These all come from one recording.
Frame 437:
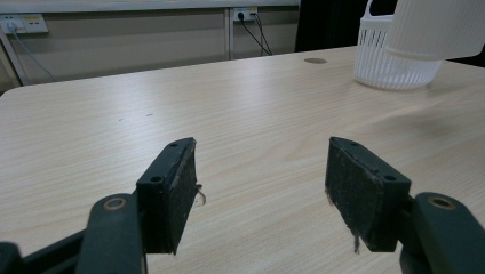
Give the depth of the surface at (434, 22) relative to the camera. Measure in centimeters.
about 22.2 centimetres
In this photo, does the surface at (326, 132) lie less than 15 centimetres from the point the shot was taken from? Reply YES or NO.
NO
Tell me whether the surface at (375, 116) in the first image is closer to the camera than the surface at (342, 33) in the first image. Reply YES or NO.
YES
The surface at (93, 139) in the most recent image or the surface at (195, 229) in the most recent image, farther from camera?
the surface at (93, 139) in the most recent image
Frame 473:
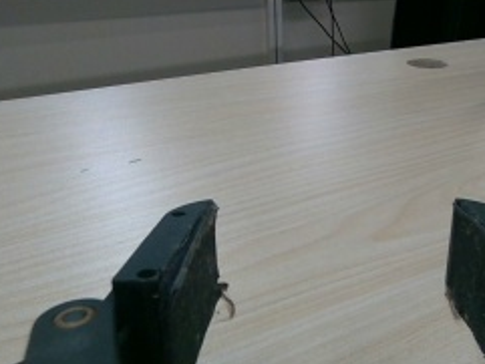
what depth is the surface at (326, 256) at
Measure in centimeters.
about 20.8 centimetres
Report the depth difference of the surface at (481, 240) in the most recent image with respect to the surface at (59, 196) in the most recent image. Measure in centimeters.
about -19.9 centimetres
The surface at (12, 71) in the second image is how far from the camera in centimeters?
about 145.0 centimetres
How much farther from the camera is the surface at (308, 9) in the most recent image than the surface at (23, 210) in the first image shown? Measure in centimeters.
150.8 centimetres
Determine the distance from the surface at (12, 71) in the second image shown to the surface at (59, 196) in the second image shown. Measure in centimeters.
about 135.3 centimetres
